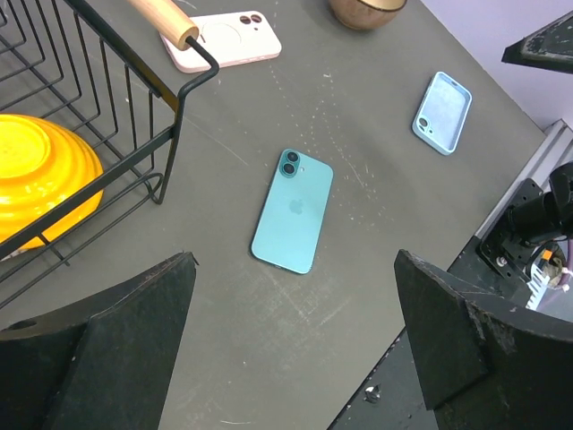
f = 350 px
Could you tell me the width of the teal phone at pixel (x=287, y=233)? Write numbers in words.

Seven centimetres

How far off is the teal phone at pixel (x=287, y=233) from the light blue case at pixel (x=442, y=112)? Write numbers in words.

Thirty-six centimetres

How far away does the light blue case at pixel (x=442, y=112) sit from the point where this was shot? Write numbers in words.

Fifty-six centimetres

